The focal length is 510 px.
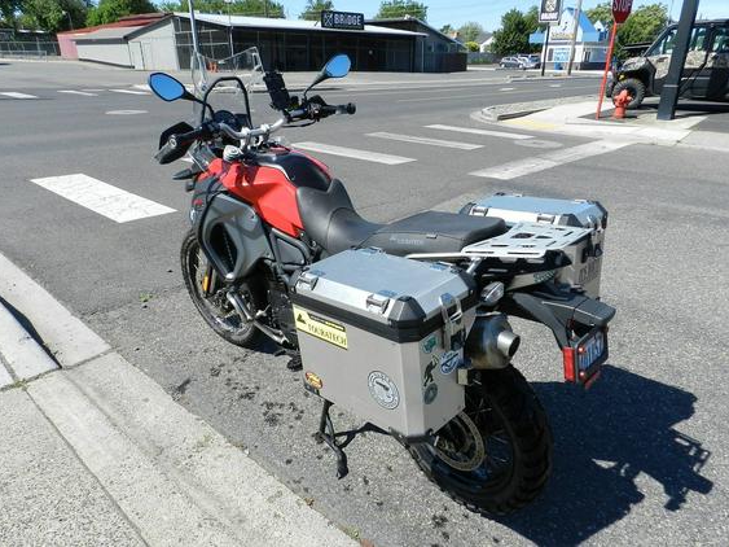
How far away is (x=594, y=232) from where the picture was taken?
2.21m

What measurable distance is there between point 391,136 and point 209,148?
28.7 ft

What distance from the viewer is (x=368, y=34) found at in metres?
43.7

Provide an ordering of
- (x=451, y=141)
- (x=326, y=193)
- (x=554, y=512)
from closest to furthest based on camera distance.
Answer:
(x=554, y=512) < (x=326, y=193) < (x=451, y=141)

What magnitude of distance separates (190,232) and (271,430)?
150 centimetres

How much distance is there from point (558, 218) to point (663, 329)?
1.90 metres

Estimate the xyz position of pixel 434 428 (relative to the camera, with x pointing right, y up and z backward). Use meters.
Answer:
(0.24, -0.53, -1.75)

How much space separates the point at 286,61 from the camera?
40315 mm

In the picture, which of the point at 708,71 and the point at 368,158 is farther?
the point at 708,71

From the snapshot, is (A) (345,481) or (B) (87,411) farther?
(B) (87,411)

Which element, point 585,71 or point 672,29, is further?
point 585,71

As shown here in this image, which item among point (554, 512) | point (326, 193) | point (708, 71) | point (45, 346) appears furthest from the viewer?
point (708, 71)

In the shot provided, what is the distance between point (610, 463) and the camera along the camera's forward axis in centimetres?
243

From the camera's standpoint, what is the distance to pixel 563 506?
221 centimetres

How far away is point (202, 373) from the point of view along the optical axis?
3188 mm

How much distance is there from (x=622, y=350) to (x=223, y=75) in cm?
322

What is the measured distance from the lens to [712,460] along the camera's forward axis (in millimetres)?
2423

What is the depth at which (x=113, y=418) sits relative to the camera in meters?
2.79

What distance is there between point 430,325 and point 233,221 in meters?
1.70

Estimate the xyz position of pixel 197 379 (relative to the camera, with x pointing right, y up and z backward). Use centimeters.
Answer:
(-102, -65, -314)

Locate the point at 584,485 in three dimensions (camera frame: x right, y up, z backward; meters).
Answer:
(1.00, -0.96, -2.31)

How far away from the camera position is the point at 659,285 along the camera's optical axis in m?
4.21

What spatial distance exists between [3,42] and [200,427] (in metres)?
72.4
